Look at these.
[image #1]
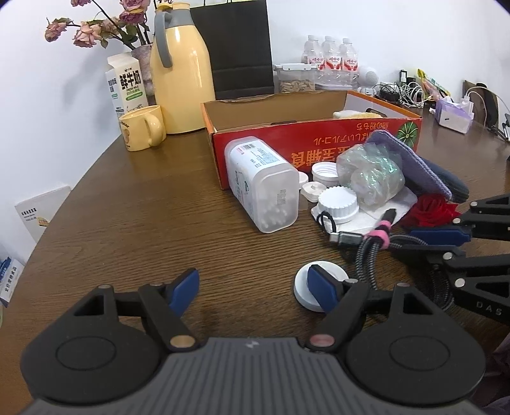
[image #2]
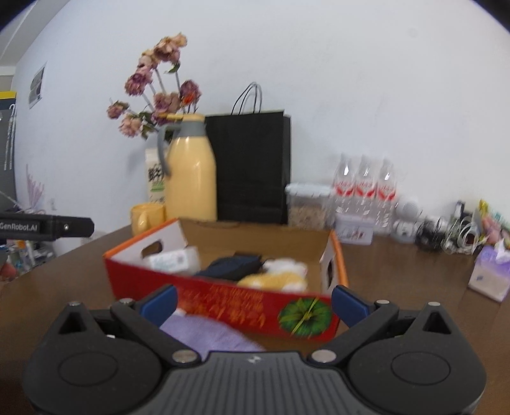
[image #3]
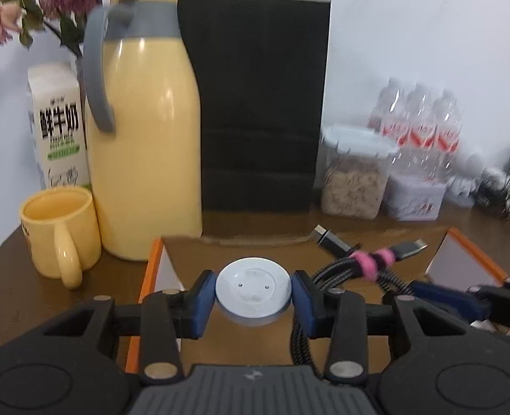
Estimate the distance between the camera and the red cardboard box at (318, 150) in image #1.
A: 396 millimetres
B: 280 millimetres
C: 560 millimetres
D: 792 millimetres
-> B: 280 millimetres
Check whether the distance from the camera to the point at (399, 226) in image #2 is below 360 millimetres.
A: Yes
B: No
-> B: No
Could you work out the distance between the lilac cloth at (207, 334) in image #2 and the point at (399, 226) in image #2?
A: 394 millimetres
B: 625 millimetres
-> B: 625 millimetres
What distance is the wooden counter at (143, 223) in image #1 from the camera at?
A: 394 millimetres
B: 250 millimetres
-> B: 250 millimetres
